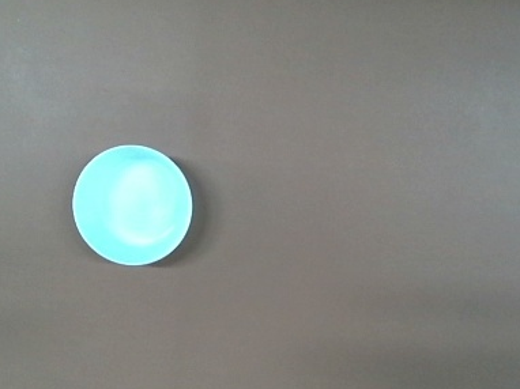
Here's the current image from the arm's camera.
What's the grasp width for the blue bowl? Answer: 12 cm
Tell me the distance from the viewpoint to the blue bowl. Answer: 56 cm
